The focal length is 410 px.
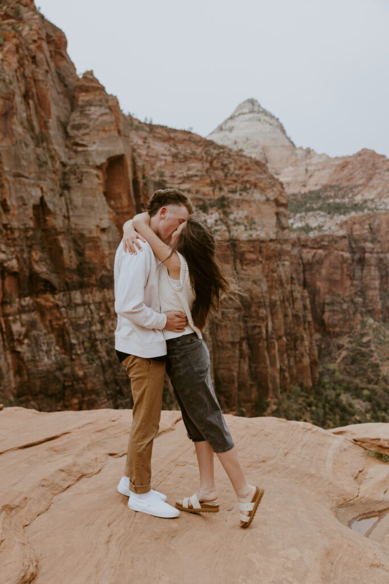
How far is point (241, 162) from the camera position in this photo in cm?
3344

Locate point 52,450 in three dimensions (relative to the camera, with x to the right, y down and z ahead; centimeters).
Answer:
(-147, 164, 423)

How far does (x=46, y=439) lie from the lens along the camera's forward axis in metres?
4.51

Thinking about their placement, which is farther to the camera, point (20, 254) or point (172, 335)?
point (20, 254)

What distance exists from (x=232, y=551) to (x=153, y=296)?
172cm

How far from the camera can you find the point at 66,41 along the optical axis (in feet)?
61.5

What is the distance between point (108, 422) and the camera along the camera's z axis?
5141mm

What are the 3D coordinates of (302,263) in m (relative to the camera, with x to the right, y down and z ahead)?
(12.50, -3.34, 47.62)

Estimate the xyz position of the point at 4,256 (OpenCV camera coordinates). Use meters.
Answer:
(-6.12, -1.13, 13.19)

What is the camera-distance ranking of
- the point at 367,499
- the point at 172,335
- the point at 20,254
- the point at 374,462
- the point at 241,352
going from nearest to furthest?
1. the point at 172,335
2. the point at 367,499
3. the point at 374,462
4. the point at 20,254
5. the point at 241,352

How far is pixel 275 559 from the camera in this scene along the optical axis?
8.22 feet

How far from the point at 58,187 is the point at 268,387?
19.9 meters

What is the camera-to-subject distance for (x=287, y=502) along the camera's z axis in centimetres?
344

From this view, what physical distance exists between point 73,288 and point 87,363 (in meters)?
2.99

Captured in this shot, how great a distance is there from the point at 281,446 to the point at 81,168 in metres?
15.4

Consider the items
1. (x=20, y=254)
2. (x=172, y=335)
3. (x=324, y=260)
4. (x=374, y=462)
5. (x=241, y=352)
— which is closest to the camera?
(x=172, y=335)

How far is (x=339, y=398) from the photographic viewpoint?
3225 centimetres

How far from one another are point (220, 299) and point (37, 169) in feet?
45.2

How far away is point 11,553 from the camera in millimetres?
2320

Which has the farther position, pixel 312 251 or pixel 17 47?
pixel 312 251

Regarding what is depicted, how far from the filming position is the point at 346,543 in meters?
2.74

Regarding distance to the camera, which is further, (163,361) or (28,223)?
(28,223)

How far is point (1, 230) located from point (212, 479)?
12481mm
